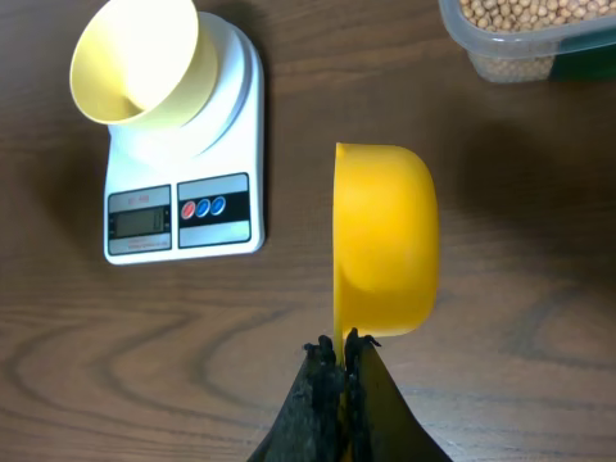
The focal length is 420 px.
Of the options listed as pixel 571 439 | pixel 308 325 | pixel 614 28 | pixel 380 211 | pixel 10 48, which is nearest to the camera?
pixel 380 211

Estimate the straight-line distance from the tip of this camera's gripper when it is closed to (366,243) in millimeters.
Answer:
33

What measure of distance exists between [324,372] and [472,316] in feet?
0.714

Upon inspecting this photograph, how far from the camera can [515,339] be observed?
25.3 cm

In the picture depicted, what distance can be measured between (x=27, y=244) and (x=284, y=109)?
0.297 m

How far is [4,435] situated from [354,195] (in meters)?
0.443

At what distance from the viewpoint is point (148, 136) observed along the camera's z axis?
354mm

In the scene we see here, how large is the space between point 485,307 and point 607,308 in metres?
0.069

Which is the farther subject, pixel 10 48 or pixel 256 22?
pixel 10 48

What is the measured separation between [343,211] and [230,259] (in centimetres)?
25.3

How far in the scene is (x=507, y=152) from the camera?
0.920 ft

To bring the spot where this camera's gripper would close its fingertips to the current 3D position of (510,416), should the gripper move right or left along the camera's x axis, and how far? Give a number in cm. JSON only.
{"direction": "right", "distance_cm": 11.8}

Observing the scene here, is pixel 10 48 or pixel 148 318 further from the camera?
pixel 10 48

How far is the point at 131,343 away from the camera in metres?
0.358

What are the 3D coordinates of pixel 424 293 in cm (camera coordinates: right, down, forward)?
(2.9, 1.5, 10.2)

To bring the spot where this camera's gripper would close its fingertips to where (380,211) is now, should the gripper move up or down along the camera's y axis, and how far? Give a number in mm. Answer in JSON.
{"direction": "up", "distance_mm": 39}

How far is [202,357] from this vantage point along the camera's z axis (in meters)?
0.331

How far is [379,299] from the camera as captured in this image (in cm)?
9.9

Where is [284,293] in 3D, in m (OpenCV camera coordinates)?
(-0.017, 0.047, 0.317)

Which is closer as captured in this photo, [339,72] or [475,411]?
[475,411]

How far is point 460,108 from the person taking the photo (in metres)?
0.300

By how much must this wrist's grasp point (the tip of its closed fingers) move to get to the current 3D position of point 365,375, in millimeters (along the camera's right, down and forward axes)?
(6, -8, -20)

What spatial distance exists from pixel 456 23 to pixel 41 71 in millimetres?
471

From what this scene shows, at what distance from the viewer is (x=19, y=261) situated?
0.431 m

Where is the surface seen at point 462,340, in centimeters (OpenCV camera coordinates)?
(10.0, 7.1, 26.4)

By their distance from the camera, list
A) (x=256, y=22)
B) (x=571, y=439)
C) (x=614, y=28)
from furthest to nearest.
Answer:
(x=256, y=22) → (x=571, y=439) → (x=614, y=28)

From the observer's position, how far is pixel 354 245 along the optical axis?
0.322 feet
